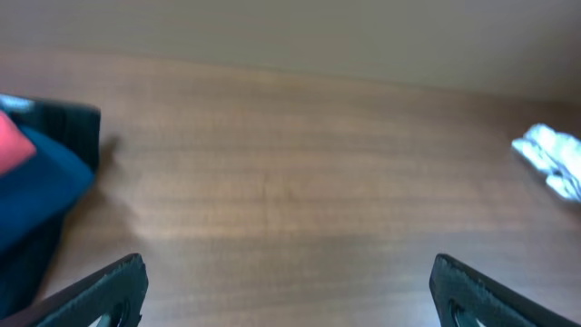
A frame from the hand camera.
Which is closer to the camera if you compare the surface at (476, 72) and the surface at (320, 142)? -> the surface at (320, 142)
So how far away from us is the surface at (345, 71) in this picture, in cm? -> about 63.4cm
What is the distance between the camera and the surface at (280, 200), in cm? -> about 39.7cm
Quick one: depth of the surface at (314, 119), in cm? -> about 53.0cm
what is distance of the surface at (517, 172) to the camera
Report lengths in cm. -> about 54.9cm
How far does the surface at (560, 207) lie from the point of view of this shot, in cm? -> about 50.5cm
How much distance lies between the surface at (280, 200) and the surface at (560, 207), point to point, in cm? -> about 49.3cm
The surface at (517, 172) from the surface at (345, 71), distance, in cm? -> about 38.7cm
